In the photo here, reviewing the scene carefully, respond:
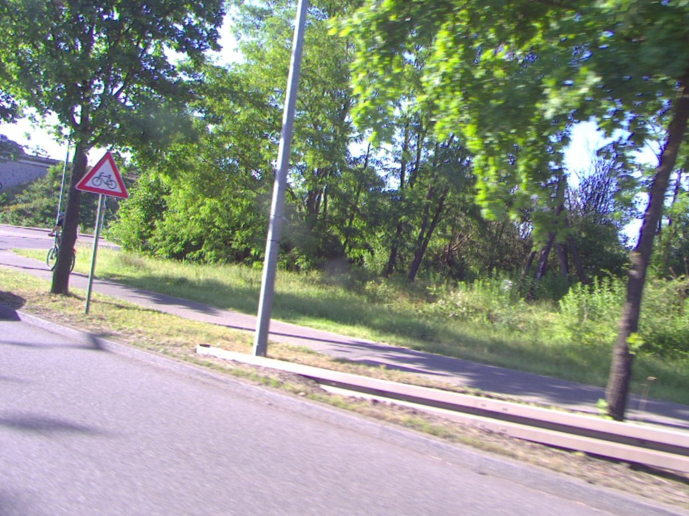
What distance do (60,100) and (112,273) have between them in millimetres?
9988

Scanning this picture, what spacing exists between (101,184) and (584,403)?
8.44 m

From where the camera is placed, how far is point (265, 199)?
874 inches

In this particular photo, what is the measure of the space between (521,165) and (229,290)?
11004mm

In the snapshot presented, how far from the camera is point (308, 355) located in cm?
847

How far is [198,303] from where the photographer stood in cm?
1412

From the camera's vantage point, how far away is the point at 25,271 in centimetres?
1769

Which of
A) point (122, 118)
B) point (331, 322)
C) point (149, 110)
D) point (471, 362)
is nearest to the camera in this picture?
point (471, 362)

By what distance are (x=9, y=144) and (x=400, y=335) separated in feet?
51.4

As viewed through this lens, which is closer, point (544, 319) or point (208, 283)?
point (544, 319)

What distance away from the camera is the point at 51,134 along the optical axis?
10.6 metres

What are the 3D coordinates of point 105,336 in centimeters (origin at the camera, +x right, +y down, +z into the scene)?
(-349, 112, 829)

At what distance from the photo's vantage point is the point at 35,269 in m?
18.4

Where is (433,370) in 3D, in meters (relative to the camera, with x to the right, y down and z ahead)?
(1.41, 1.70, 8.25)

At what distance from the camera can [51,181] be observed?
59.6 meters

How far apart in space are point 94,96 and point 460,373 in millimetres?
8506

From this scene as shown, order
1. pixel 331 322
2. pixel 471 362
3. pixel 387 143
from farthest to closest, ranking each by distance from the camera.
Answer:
pixel 331 322 → pixel 471 362 → pixel 387 143

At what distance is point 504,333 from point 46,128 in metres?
11.1

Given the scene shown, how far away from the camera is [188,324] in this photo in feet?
33.2

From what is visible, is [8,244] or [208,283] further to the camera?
[8,244]

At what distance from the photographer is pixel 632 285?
5.07 m

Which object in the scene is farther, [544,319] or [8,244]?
[8,244]

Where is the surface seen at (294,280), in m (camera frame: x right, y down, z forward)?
(-1.89, 0.86, 21.11)
